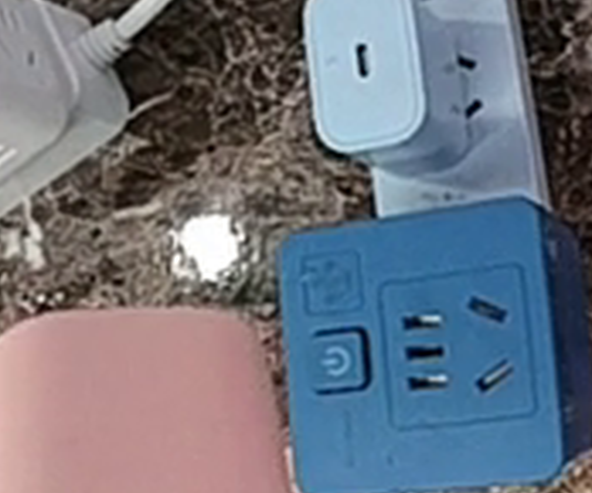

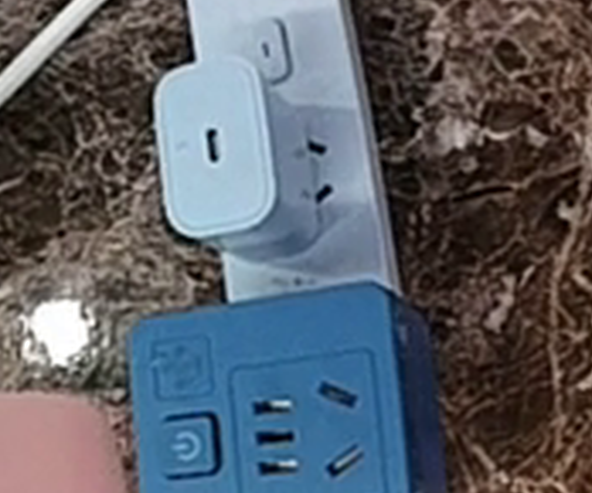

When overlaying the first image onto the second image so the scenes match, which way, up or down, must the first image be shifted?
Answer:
down
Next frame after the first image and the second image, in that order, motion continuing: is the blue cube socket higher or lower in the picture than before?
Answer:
lower
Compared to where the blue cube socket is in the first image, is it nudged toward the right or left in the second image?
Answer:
left
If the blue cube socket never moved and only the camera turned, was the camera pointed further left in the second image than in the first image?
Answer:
no
